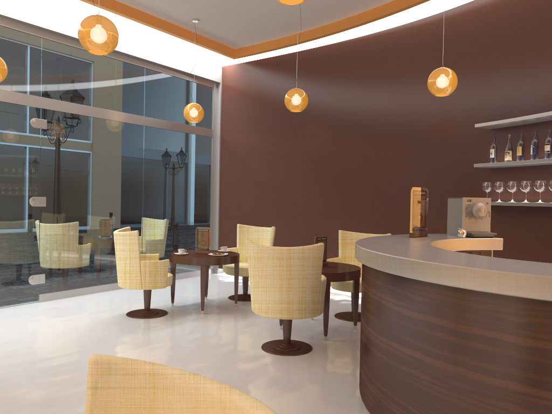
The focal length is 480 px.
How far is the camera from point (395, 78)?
21.6 ft

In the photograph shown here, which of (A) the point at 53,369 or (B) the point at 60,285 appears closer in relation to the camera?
(A) the point at 53,369

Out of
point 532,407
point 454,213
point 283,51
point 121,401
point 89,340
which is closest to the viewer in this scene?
point 121,401

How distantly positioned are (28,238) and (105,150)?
1640 millimetres

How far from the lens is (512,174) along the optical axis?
5212mm

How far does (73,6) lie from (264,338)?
16.2 feet

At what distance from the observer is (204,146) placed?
28.0 ft

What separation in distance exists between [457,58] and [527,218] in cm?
214

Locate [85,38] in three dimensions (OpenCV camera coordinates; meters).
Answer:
(-1.42, -1.26, 3.58)

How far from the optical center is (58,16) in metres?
6.20

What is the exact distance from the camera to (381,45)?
22.2 ft

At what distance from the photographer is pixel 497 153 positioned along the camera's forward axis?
5265 mm

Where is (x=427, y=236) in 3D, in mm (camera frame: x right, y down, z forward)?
(1288, 249, 4059)

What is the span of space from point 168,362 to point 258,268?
1088mm

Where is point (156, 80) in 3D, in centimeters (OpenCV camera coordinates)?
(-191, -203, 763)

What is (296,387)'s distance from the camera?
3.54 m

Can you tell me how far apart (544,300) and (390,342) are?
0.91 metres

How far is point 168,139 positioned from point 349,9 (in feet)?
11.4

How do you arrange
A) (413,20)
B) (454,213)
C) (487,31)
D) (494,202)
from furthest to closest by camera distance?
(413,20)
(487,31)
(494,202)
(454,213)

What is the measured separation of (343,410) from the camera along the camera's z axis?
3.17m

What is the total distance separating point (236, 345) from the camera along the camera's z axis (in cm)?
452

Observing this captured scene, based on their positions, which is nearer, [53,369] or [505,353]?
[505,353]

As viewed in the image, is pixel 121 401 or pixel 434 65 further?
pixel 434 65
